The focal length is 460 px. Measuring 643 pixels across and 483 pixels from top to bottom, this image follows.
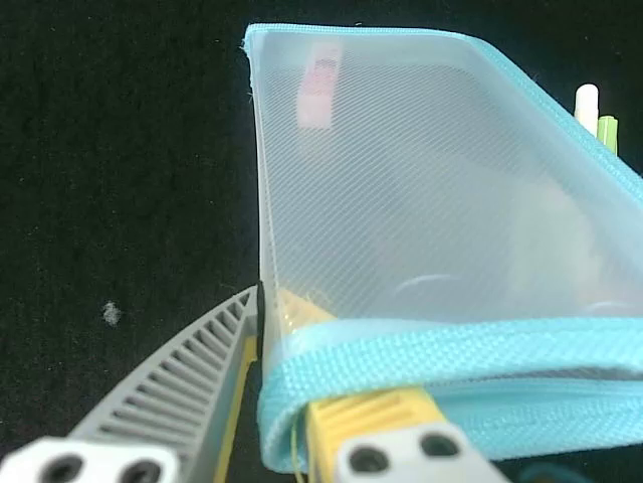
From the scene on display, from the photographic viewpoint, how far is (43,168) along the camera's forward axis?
24.3 cm

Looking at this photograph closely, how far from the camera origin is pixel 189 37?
0.252 meters

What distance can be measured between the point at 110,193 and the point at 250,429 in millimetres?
145

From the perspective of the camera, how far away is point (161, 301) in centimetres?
24.4

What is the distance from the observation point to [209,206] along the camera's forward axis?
0.815 ft

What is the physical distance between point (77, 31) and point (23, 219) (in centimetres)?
10.5

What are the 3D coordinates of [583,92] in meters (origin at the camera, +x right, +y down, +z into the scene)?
(0.156, -0.082, 0.262)

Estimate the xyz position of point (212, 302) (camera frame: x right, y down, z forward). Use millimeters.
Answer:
(-53, 36, 245)

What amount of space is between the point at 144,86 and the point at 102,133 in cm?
3.4

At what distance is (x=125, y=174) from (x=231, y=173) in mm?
56

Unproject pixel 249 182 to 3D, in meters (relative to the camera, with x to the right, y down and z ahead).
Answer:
(-0.033, -0.029, 0.250)

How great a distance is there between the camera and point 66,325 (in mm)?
240

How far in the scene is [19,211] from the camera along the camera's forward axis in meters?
0.241

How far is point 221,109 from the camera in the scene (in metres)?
0.252

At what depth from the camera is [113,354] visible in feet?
0.789

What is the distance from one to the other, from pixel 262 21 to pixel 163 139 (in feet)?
0.282

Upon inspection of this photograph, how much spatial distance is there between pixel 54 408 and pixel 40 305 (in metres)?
0.053

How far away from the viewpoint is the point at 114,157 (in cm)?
24.6
